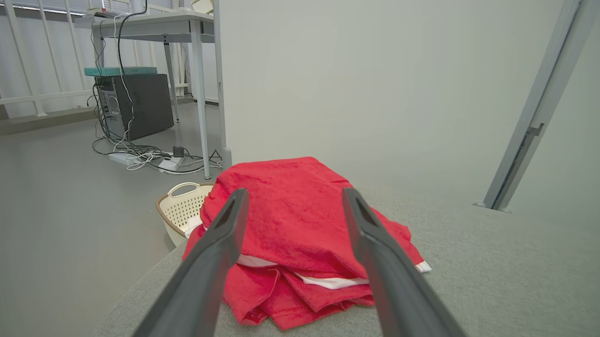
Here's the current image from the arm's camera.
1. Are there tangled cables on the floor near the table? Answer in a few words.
Yes, there are.
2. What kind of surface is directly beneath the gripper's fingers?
A light grey, fabric-like surface
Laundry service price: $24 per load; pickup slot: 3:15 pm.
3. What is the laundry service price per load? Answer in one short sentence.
The laundry service costs $24 per load.
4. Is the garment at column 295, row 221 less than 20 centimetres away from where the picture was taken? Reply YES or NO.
NO
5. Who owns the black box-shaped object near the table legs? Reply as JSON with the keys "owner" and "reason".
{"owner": null, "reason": "The photo can't show who owns it."}
